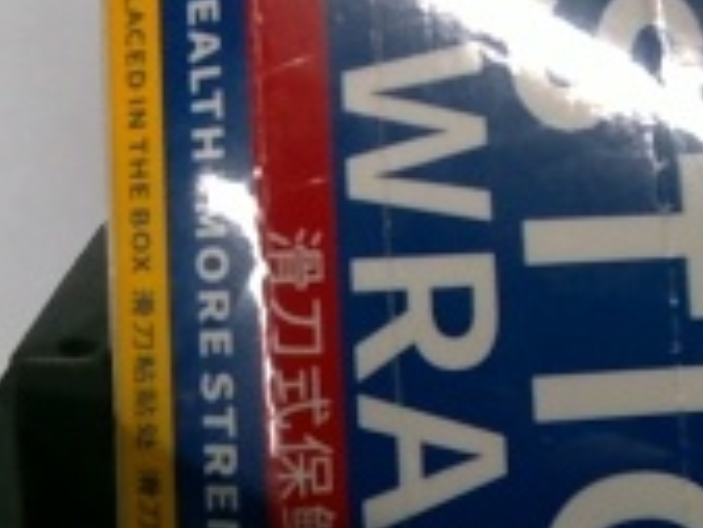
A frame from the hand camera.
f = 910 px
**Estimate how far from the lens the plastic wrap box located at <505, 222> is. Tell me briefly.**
The plastic wrap box located at <505, 222> sits 6.3 cm from the camera.

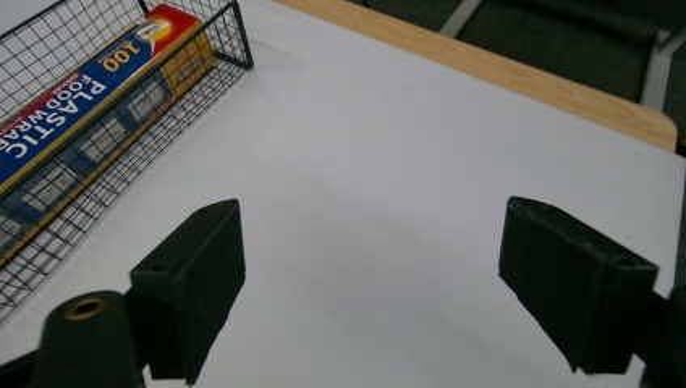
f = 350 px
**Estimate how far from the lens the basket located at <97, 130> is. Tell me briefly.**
The basket located at <97, 130> sits 28.5 cm from the camera.

